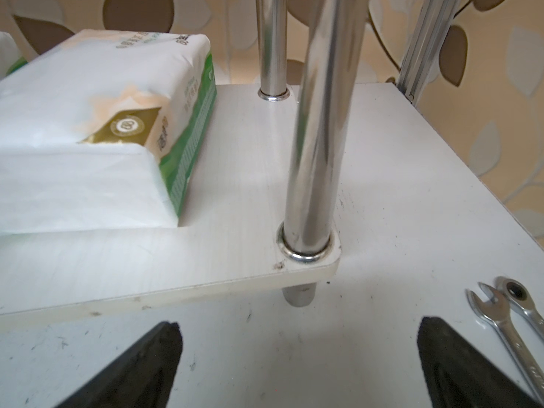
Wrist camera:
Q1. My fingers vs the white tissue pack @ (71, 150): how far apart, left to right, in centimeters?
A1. Measured left/right from the fingertips, the white tissue pack @ (71, 150) sits 8.8 centimeters left.

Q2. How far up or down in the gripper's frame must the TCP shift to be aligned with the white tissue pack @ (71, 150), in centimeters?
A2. In the gripper frame, the vertical correction needed to align with the white tissue pack @ (71, 150) is 5.9 centimeters up.

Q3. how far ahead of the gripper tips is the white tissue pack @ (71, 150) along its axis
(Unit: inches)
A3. The gripper's remaining advance to be level with the white tissue pack @ (71, 150) is 1.2 inches.

